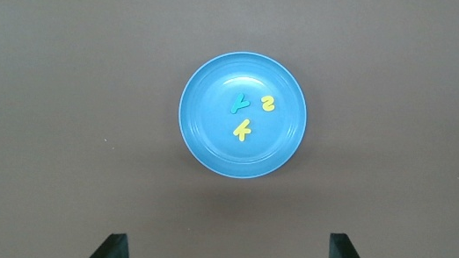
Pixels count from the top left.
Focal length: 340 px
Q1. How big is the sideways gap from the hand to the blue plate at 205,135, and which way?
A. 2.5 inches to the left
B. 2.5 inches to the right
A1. A.

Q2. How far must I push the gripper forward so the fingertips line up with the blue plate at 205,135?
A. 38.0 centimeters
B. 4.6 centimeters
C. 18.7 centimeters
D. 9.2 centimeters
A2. A.

